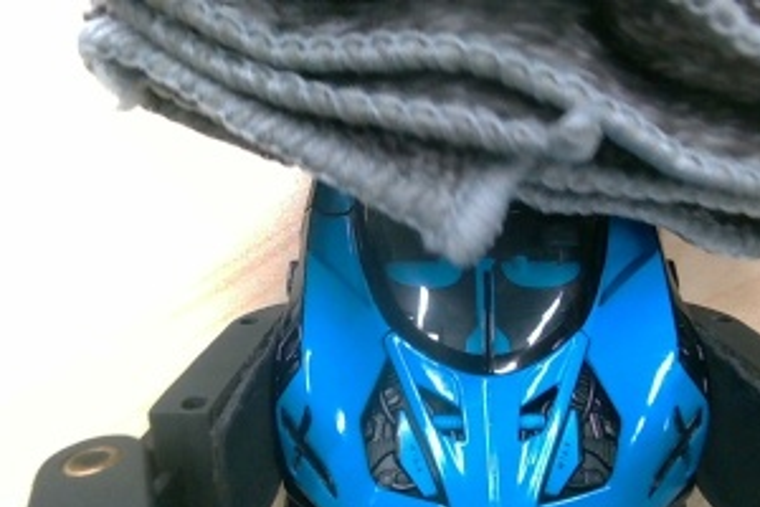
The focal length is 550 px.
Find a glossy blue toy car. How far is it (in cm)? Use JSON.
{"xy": [490, 384], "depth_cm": 7.4}
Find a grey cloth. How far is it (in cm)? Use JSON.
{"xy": [665, 112], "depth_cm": 6.8}
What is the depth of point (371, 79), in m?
0.064
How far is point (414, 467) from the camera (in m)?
0.076
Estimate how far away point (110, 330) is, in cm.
11.5
